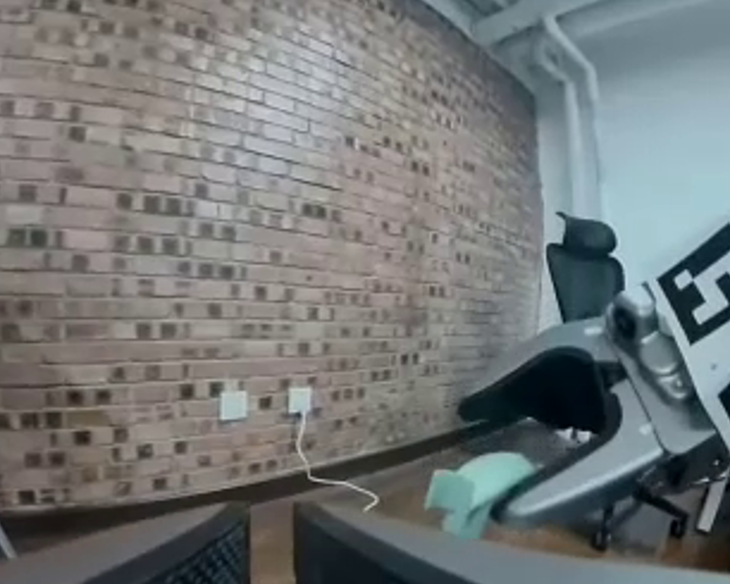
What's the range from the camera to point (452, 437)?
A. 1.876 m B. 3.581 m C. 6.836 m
A.
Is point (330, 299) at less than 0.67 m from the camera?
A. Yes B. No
B.
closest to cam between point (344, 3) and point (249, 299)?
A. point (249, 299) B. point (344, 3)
A.
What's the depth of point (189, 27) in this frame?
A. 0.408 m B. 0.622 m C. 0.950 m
C.
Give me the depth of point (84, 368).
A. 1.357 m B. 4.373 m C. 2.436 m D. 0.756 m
D.
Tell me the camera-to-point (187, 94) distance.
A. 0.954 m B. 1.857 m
A.
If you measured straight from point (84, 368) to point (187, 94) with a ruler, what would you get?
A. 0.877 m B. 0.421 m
A.
